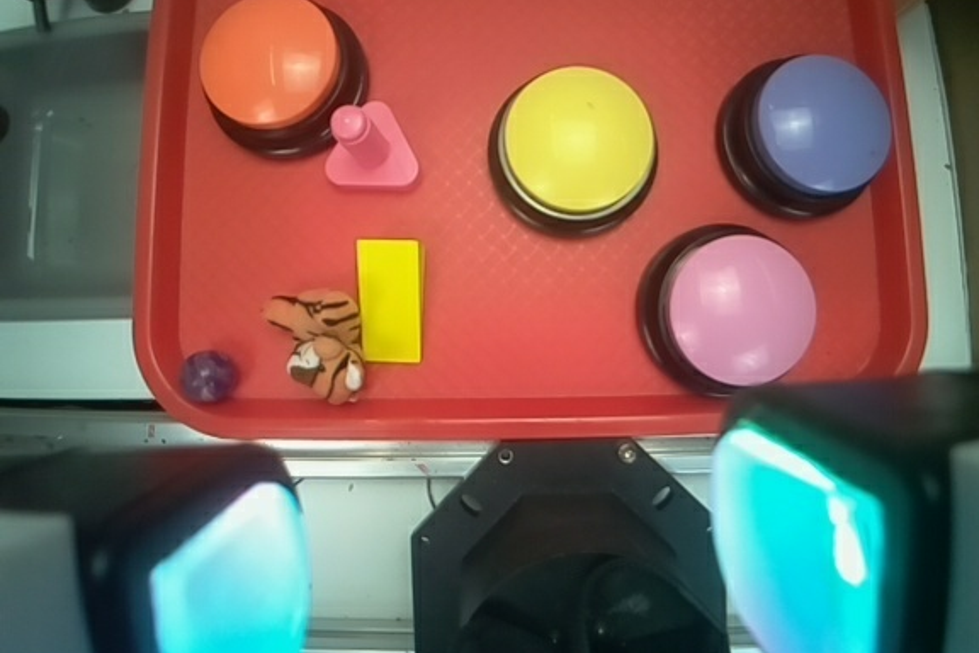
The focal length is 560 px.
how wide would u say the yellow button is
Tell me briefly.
7.4 cm
